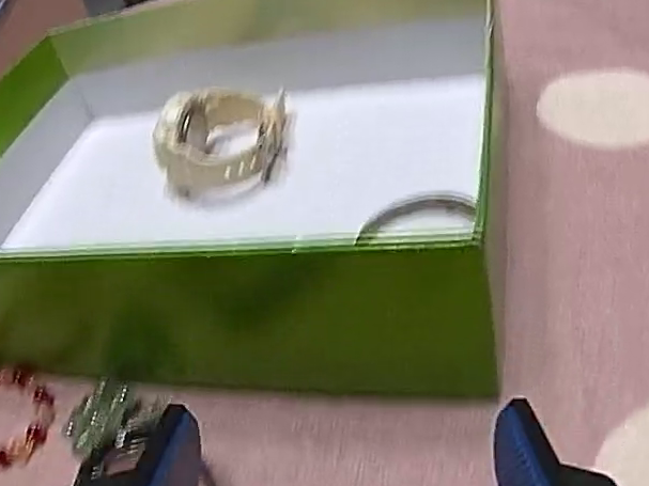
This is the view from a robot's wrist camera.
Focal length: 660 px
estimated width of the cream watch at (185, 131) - 67 millimeters
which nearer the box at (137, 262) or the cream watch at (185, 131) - The box
